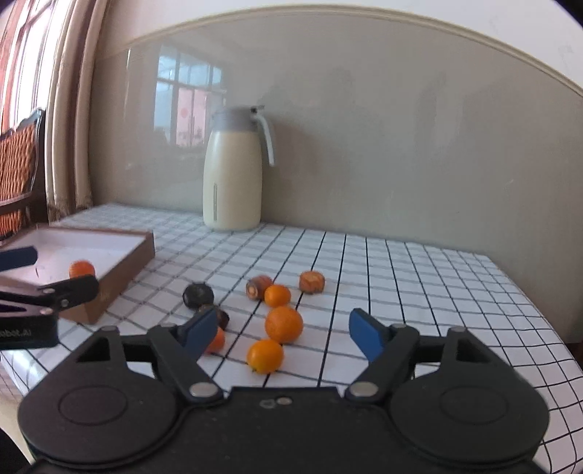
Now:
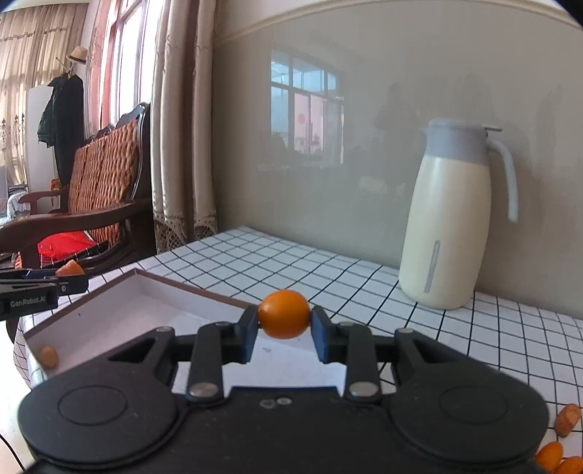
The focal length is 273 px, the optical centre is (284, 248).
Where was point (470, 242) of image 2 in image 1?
[240, 183]
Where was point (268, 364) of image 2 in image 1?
[108, 259]
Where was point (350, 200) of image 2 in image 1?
[177, 172]
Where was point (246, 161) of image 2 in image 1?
[112, 152]
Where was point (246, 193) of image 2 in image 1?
[111, 176]
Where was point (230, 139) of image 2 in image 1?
[101, 136]
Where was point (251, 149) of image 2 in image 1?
[115, 143]
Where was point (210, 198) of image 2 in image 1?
[86, 183]
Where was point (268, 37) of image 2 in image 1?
[132, 55]
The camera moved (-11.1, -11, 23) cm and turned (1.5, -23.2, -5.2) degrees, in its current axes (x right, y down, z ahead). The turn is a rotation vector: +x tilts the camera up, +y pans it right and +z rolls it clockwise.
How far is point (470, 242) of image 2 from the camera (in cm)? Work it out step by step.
Same point in image 1: (240, 183)
Lens distortion: too large to triangulate
Depth ~ 31.0 cm
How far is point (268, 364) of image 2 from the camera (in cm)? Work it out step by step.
Same point in image 1: (108, 259)
Lens distortion: too large to triangulate
Depth ~ 26.8 cm
